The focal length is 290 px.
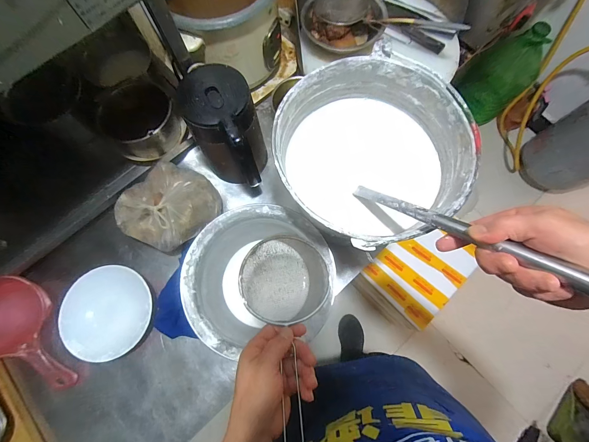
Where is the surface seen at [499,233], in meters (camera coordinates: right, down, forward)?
(0.204, 0.012, 0.288)

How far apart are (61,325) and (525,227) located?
0.799 meters

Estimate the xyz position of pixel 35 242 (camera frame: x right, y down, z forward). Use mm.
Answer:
(-599, 49, 668)

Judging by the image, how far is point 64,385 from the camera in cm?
59.2

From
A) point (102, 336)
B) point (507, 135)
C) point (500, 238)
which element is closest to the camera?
point (500, 238)

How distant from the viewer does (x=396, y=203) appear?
0.412 m

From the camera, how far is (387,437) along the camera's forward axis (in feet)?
0.985

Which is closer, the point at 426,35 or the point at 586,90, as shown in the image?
the point at 426,35

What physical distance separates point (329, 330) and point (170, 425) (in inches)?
33.75

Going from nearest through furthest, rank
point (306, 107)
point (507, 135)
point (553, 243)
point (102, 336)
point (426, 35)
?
point (553, 243), point (306, 107), point (102, 336), point (426, 35), point (507, 135)

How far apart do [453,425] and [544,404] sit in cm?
136.4

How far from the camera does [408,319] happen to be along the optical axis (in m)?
1.068

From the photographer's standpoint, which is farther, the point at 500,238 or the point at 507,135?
the point at 507,135

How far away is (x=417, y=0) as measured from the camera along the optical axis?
0.833m

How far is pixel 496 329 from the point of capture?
130.0 centimetres

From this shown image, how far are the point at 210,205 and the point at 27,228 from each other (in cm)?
43.0

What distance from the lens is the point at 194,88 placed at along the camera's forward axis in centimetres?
51.2

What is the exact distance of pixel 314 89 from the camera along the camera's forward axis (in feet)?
1.659

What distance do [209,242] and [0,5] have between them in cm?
38.7

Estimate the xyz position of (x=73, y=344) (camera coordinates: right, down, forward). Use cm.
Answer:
(-44.8, 25.1, 58.6)

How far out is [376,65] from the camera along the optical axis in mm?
495

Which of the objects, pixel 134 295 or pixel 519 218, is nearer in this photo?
pixel 519 218

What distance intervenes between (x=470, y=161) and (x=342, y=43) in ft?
1.672
